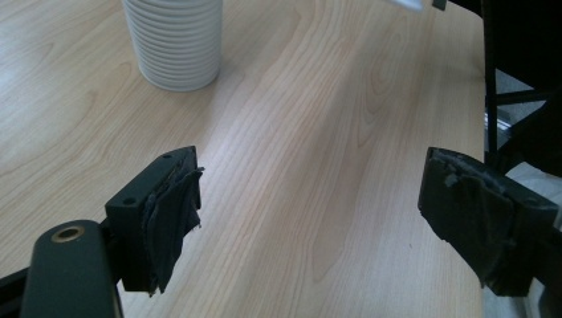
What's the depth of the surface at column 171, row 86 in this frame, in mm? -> Around 247 millimetres.
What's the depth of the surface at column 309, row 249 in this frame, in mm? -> Around 209 millimetres.
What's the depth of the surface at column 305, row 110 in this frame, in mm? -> Around 275 millimetres.
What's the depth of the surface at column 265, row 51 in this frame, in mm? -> Around 303 millimetres.
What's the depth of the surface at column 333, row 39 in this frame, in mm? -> Around 339 millimetres.
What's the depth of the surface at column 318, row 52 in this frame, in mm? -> Around 321 millimetres.
